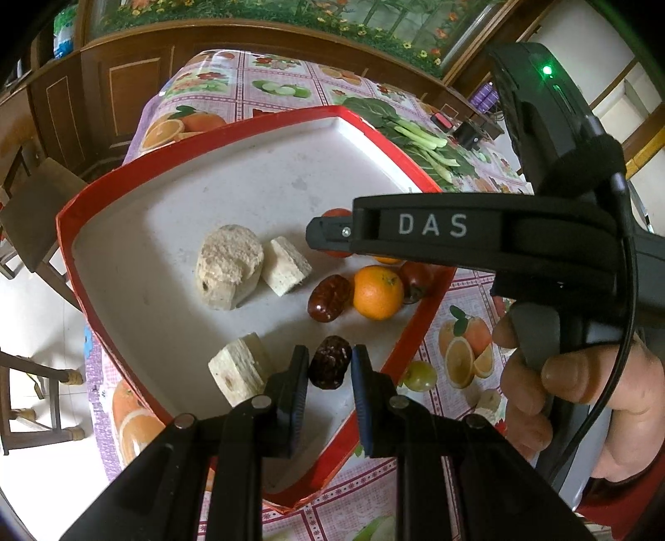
how wide would u say the dark red date located at [328, 299] is 0.021 m
how long is the dark red date located at [328, 299] actually, not in the image 0.031 m
what is distance of the small orange located at [377, 286] to the camera 0.151 m
What would you say the width of the small orange located at [377, 286] is? 0.031 m
